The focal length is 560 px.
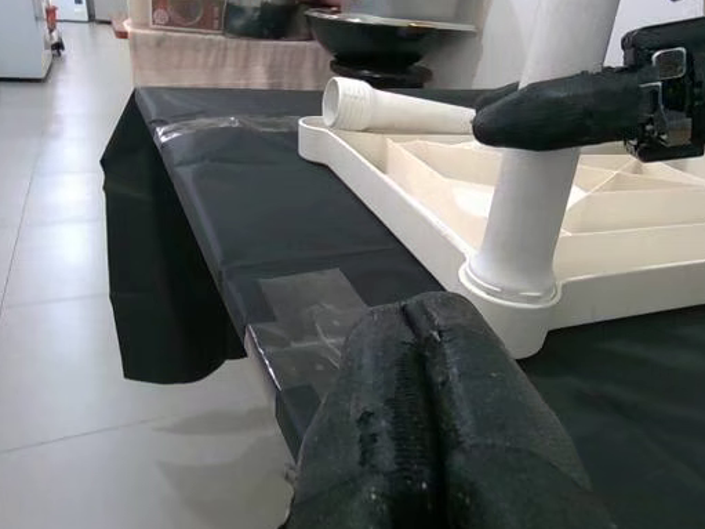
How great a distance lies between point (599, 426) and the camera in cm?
25.8

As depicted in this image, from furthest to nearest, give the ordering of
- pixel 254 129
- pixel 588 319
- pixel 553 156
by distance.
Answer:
pixel 254 129 → pixel 588 319 → pixel 553 156

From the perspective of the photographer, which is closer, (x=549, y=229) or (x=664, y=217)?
(x=549, y=229)

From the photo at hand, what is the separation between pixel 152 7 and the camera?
138.6cm

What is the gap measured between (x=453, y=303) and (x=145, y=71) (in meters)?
1.492

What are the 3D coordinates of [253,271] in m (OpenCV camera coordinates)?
(-0.063, 0.004, 0.365)

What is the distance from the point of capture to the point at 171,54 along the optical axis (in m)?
1.414

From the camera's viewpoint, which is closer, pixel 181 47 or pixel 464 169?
pixel 464 169

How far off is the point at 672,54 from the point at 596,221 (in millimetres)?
226

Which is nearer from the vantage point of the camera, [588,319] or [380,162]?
[588,319]

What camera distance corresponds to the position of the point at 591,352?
0.308m

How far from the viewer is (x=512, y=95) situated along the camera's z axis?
0.212m

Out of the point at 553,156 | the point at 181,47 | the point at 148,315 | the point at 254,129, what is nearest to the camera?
the point at 553,156

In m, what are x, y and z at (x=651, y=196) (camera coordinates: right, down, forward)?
(0.245, -0.055, 0.447)

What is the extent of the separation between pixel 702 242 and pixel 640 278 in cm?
9.6

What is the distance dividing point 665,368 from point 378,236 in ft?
0.694

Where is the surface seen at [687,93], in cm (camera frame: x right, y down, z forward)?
(13.8, -7.0, 22.4)

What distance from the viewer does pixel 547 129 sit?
0.692 ft

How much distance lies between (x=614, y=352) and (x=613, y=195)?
0.566 feet

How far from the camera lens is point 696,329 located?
341mm

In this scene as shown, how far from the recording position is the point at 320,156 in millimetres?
548

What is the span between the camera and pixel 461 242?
0.338 m

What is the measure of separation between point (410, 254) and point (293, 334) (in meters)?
0.130
